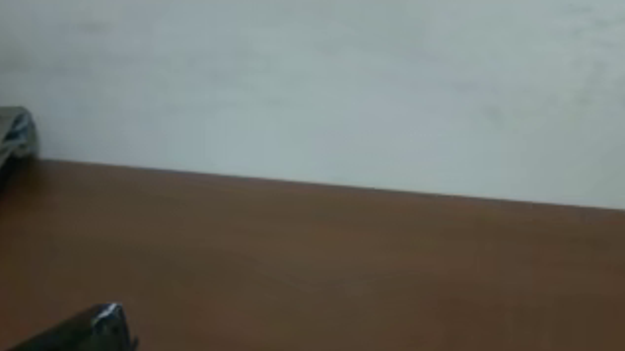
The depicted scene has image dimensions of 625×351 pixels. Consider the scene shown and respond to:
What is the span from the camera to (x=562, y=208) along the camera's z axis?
0.641 metres

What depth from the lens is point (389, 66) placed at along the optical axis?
0.654m

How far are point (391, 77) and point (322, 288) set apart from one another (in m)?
0.229

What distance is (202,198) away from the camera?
74.0 cm

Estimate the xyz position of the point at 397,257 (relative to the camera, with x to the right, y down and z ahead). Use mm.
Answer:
(80, 75, 597)

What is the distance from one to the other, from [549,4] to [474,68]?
98mm

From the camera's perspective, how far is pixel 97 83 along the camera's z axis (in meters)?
0.800

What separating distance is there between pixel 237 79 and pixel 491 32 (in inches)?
11.35

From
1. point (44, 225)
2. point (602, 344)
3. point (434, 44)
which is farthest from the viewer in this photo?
point (44, 225)

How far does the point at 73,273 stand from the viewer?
630 mm

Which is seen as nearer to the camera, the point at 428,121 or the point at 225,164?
the point at 428,121

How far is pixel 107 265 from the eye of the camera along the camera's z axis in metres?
0.638

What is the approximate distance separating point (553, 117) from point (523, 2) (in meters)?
0.121

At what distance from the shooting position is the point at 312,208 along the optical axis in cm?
69.6

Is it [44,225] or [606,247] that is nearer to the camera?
[606,247]

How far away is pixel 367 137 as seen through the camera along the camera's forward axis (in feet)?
2.300

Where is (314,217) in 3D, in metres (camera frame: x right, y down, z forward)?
(0.005, 0.042, 0.678)

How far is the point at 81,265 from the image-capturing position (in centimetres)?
64.3

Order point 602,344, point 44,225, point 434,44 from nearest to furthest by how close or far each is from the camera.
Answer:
point 602,344
point 434,44
point 44,225

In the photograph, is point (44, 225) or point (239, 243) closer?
point (239, 243)

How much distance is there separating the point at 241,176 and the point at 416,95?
24.2 cm

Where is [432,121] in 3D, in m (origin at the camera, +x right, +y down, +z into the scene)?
(0.128, -0.057, 0.663)

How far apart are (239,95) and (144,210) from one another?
156mm
